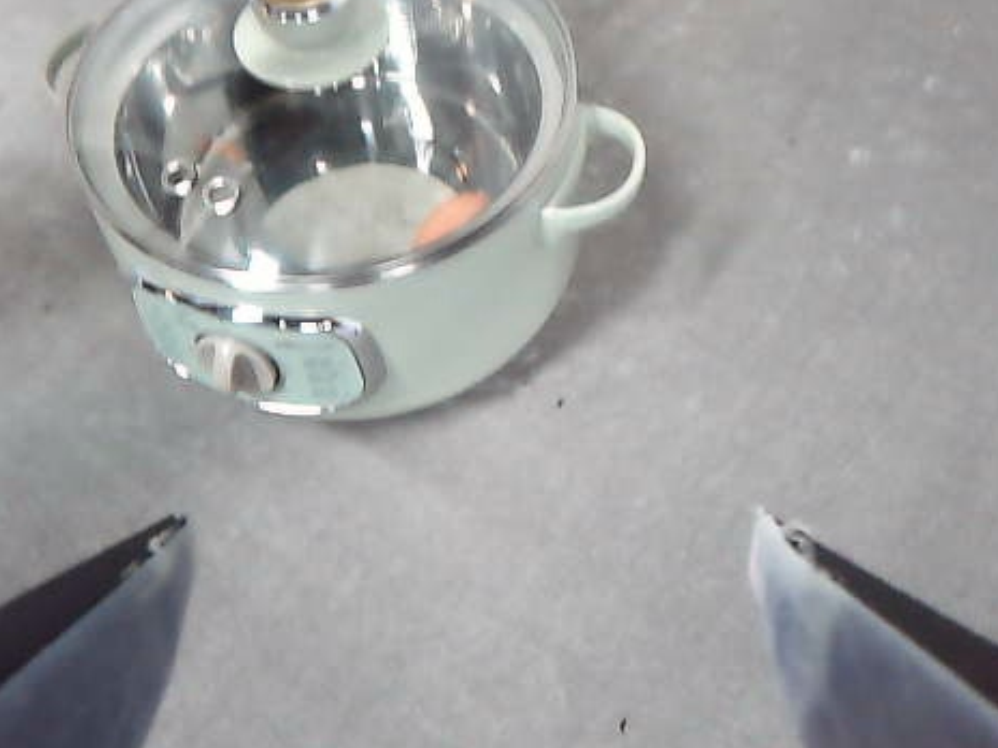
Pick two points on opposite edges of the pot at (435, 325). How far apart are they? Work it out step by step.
True size ≈ 24.5 cm
Edge pixels: (135, 303), (561, 14)
Size in the image = sqrt((561 - 135)^2 + (303 - 14)^2) = 515 px
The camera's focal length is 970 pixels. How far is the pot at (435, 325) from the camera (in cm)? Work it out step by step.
Distance from the camera = focal length * true size / size in the image = 970 * 24.5 / 515 = 46.1 cm
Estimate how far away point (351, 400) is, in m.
0.453
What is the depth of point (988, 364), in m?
0.520
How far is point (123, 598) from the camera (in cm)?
10.3
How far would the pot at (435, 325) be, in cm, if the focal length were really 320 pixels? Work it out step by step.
Distance from the camera = focal length * true size / size in the image = 320 * 24.5 / 515 = 15.2 cm
